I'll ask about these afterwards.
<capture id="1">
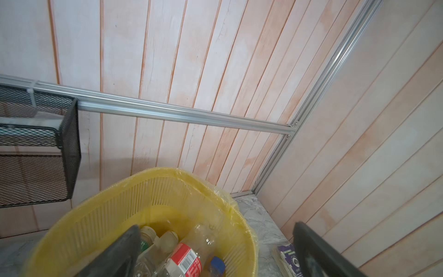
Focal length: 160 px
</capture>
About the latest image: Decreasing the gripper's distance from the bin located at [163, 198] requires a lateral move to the left.
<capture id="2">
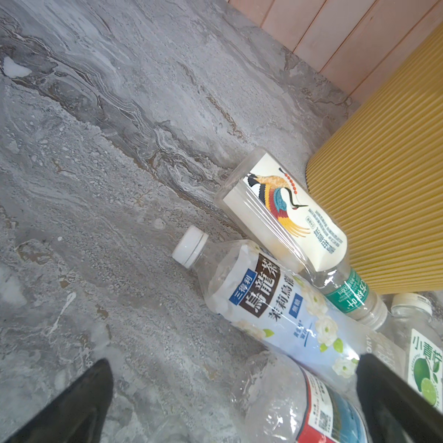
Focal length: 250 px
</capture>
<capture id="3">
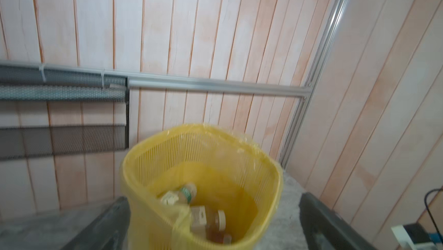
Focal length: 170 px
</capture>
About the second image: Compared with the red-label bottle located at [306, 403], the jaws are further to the left in the image.
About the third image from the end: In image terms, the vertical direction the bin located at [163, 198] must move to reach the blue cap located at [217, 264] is down.
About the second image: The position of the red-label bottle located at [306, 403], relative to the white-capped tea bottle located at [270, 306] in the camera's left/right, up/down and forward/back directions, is 2.0 centimetres to the right, 5.2 centimetres down and 2.2 centimetres back.
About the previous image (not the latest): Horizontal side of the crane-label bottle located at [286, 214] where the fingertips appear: left
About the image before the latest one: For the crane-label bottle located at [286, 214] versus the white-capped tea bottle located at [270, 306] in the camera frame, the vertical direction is up.
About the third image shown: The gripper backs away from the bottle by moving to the right.
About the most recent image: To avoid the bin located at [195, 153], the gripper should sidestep right.
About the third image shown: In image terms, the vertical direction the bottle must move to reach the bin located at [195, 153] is up.
